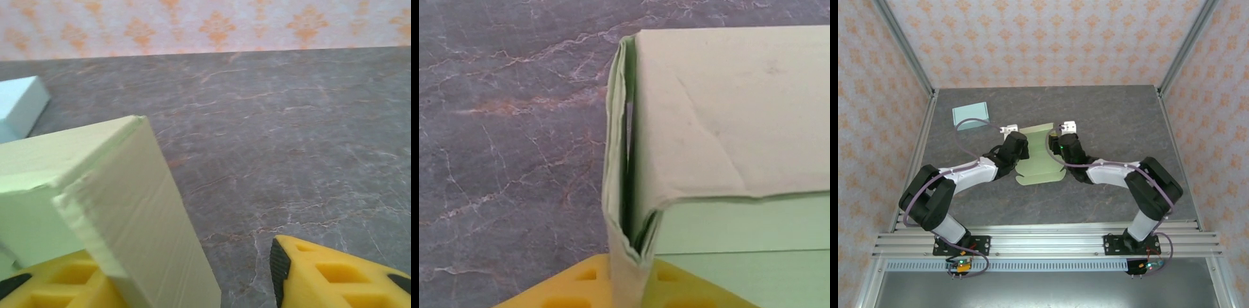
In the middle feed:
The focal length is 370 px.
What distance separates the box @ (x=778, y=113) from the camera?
Roughly 3 inches

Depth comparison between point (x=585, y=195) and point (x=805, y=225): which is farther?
Point (x=585, y=195)

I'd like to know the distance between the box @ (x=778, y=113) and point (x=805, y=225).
Roughly 3 inches

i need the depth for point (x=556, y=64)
Roughly 9 inches

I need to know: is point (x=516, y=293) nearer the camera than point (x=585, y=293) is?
No

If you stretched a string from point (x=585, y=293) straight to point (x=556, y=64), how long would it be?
Roughly 7 inches

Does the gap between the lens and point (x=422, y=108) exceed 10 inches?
No

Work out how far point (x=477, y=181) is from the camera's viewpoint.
Roughly 7 inches

